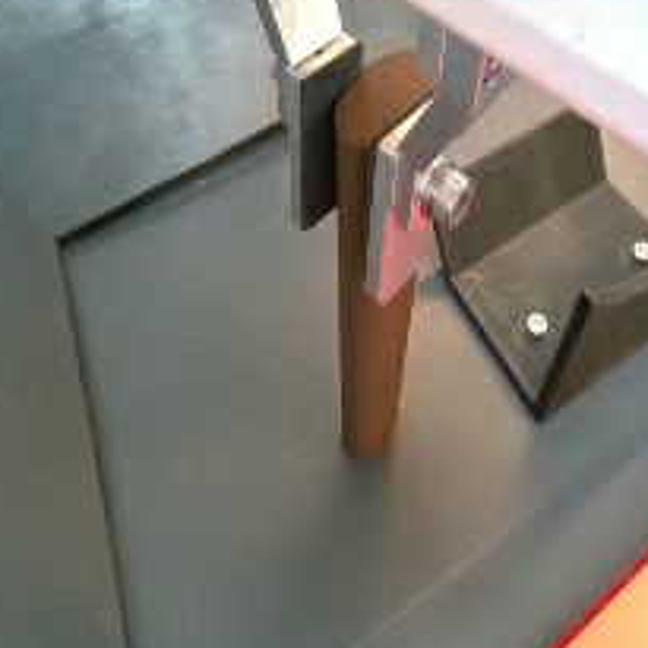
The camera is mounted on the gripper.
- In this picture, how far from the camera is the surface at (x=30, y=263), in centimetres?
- About 29.5 centimetres.
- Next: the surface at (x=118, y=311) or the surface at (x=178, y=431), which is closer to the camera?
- The surface at (x=178, y=431).
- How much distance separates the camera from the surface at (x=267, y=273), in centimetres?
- About 30.7 centimetres.
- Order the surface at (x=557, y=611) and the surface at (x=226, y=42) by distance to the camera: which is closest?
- The surface at (x=557, y=611).
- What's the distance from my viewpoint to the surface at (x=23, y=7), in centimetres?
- About 30.9 centimetres.
